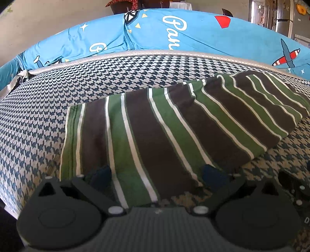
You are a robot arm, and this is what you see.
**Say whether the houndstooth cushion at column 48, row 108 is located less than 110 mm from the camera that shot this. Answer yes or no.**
no

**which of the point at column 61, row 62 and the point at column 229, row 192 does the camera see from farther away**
The point at column 61, row 62 is more distant.

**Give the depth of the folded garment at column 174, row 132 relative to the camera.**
It's about 187 mm away.

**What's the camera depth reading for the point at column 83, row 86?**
Maybe 315 mm.

